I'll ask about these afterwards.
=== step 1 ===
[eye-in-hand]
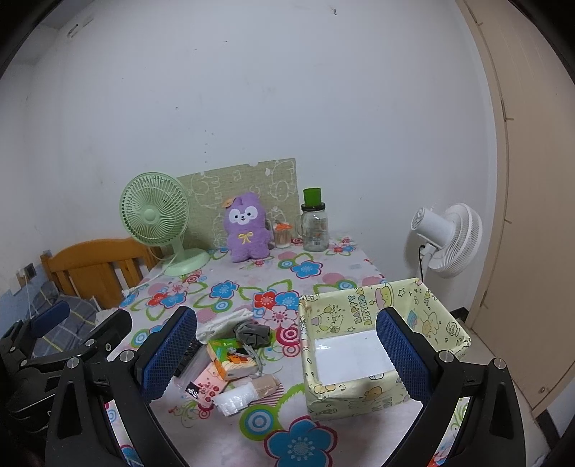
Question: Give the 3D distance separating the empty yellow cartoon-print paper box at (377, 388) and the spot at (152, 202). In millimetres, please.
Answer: distance from the empty yellow cartoon-print paper box at (377, 388) to the spot at (152, 202) is roughly 604 millimetres

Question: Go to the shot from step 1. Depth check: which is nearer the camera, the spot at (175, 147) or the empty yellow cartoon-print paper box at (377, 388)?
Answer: The nearer to the camera, of the spot at (175, 147) and the empty yellow cartoon-print paper box at (377, 388), is the empty yellow cartoon-print paper box at (377, 388).

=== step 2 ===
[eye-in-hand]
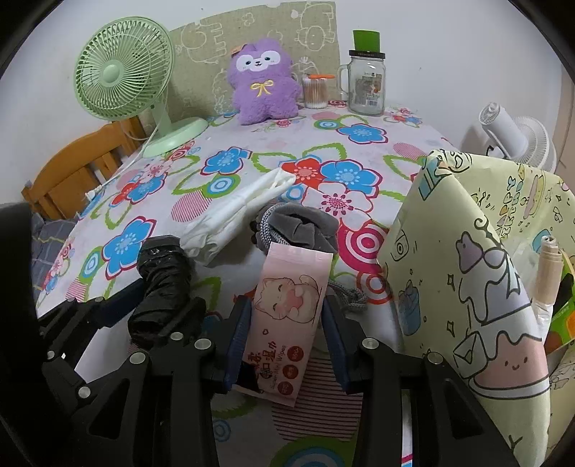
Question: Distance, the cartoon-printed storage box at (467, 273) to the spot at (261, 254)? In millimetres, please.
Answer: The real-world distance between the cartoon-printed storage box at (467, 273) and the spot at (261, 254) is approximately 147 millimetres.

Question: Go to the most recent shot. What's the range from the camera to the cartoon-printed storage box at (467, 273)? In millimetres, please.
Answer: The estimated depth of the cartoon-printed storage box at (467, 273) from the camera is 55 millimetres.

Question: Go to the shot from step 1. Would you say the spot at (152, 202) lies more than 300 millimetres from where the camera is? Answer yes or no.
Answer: yes

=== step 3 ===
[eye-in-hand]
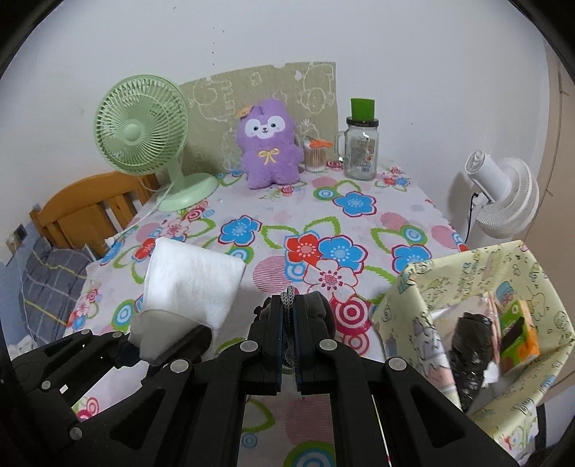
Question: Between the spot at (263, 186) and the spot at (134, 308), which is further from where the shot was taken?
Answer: Between the spot at (134, 308) and the spot at (263, 186), the object deeper in the scene is the spot at (263, 186).

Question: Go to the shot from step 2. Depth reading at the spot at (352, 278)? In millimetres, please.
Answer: Measured from the camera, the spot at (352, 278) is 154 millimetres away.

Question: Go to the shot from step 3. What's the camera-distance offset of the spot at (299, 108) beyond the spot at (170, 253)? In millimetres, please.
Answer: Measured from the camera, the spot at (299, 108) sits behind the spot at (170, 253) by 361 millimetres.

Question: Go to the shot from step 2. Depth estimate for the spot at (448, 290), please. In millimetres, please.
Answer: The z-distance from the camera to the spot at (448, 290) is 66 millimetres.

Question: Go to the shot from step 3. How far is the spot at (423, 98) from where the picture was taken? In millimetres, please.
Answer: The distance between the lens and the spot at (423, 98) is 430 millimetres.

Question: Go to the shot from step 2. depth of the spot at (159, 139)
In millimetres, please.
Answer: The camera is separated from the spot at (159, 139) by 386 millimetres.

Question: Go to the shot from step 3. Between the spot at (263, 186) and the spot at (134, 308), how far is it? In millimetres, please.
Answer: The segment joining the spot at (134, 308) and the spot at (263, 186) has a length of 356 millimetres.

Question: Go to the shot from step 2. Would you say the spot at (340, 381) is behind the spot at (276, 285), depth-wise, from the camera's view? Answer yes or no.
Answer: no

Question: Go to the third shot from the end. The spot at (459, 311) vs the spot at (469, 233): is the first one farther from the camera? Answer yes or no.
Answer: yes

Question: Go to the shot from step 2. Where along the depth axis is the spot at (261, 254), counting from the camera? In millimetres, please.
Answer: Judging by eye, the spot at (261, 254) is 178 millimetres from the camera.

